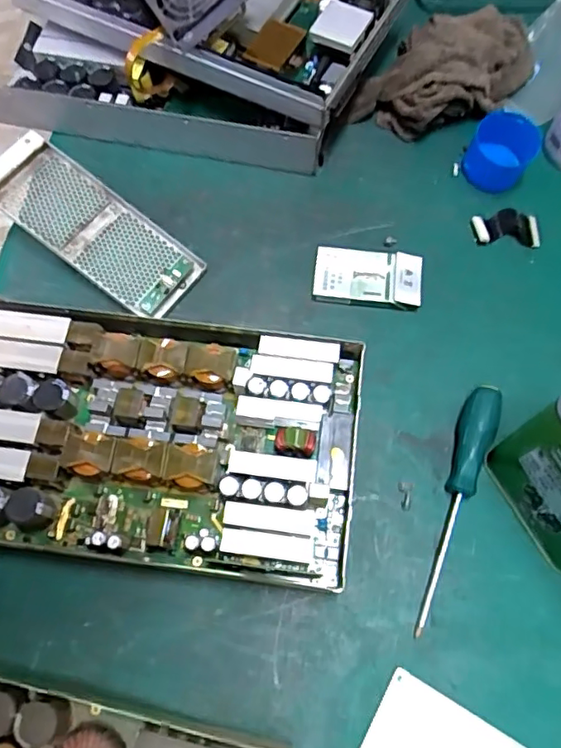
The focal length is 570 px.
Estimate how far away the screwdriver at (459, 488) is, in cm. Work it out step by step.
Opposite edges: (482, 385), (420, 636)
Real size across the line of sight ≈ 21.4 cm
Size in the image = √((482 - 420)² + (636 - 385)²) = 259 px
Distance from the camera = focal length × real size / size in the image = 570 × 21.4 / 259 = 47.1 cm
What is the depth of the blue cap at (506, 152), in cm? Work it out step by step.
Opposite edges: (526, 117), (475, 188)
Real size across the line of sight ≈ 9.2 cm
Size in the image = √((526 - 475)² + (188 - 117)²) = 87 px
Distance from the camera = focal length × real size / size in the image = 570 × 9.2 / 87 = 60.3 cm
